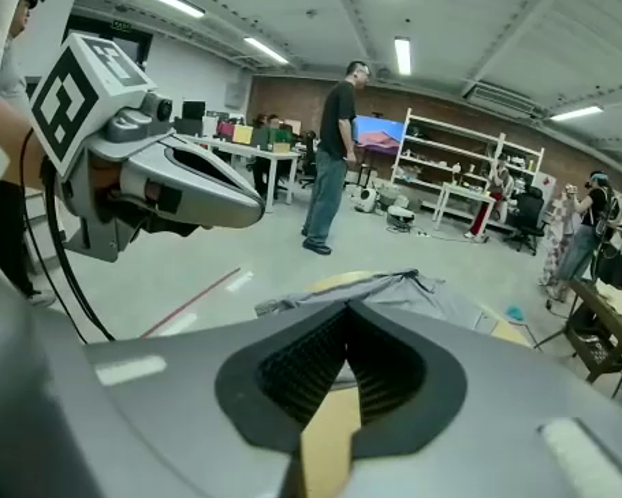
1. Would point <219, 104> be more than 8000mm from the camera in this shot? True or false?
false
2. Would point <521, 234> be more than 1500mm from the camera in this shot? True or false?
true
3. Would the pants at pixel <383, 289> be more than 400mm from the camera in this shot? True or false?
true
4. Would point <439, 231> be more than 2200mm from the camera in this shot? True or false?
true
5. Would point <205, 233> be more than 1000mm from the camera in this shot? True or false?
true
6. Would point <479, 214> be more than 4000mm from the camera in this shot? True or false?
false
